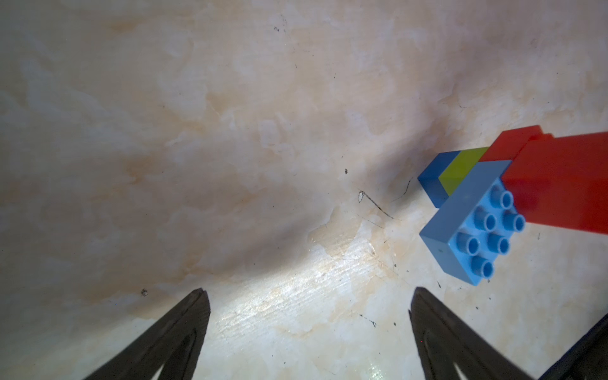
Question: Splitting the picture with one vertical line so the green lego brick located at (454,173) and the red lego brick located at (556,176) land on different sides, which side gets the green lego brick located at (454,173): right or left?
Answer: left

Question: In a mirror-image copy of this picture, where would the red lego brick located at (556,176) be relative to the green lego brick located at (454,173): right or left?
Answer: left

